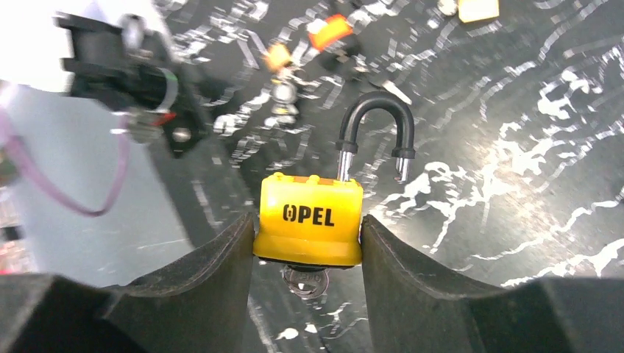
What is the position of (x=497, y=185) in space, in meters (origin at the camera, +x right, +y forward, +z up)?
(0.174, 0.298, -0.006)

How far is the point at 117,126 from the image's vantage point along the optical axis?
514 millimetres

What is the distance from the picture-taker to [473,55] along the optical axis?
0.308 meters

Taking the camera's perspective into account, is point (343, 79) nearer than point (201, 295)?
No

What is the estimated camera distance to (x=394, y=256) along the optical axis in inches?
3.63

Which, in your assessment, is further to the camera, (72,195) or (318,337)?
(72,195)

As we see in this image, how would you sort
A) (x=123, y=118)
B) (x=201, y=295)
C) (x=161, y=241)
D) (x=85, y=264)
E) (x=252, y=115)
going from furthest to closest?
(x=85, y=264) → (x=123, y=118) → (x=161, y=241) → (x=252, y=115) → (x=201, y=295)

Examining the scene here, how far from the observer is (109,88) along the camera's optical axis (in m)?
0.355

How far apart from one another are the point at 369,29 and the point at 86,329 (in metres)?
0.373

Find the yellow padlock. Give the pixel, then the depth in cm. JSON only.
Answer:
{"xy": [309, 209], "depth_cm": 13.3}

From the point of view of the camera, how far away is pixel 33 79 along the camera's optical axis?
31.5 cm

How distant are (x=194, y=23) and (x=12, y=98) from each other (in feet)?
1.613

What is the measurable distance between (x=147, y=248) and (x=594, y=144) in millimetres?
552

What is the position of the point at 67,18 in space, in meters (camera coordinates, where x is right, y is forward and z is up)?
(-0.250, 0.322, 0.164)

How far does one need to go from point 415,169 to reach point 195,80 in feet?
1.066

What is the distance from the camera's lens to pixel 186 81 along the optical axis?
456 millimetres

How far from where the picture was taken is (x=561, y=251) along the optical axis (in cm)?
27.7

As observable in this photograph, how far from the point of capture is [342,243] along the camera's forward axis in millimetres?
132
